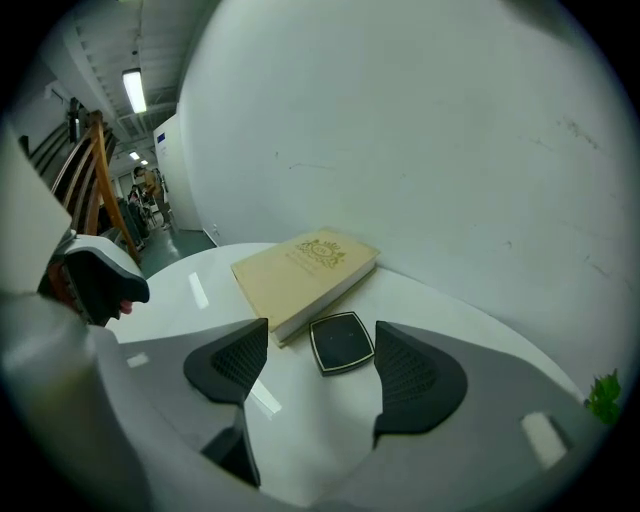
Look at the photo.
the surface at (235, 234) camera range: 35.0 inches.
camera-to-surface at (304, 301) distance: 6.8 inches.
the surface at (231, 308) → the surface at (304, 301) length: 5.3 inches.
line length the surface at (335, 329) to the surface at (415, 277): 7.3 inches.
